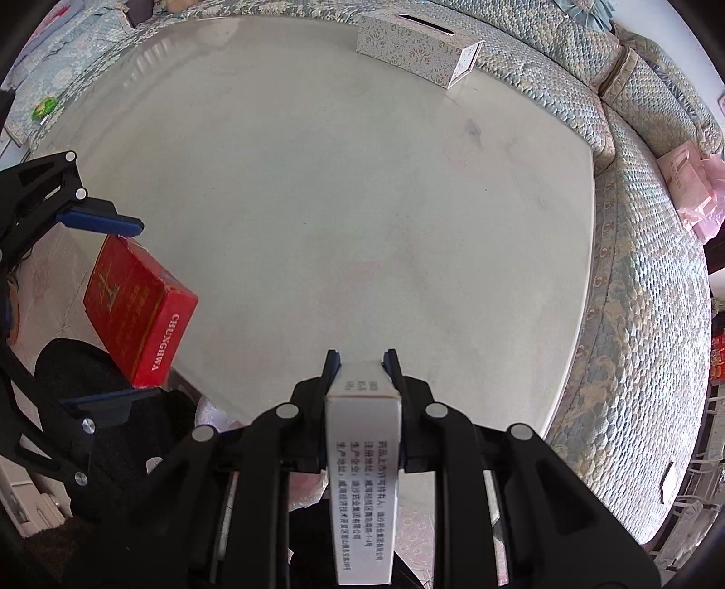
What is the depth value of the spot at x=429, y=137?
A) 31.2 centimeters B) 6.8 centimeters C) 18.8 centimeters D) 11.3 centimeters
A
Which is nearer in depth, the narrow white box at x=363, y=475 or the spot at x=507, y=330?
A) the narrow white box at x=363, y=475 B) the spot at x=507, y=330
A
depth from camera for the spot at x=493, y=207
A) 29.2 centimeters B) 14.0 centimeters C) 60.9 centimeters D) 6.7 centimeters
A
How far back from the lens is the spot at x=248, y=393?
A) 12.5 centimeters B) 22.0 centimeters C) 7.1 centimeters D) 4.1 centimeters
B
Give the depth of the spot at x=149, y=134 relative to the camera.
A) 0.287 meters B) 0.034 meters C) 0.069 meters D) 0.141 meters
A
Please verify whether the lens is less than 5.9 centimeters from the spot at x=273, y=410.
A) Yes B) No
B
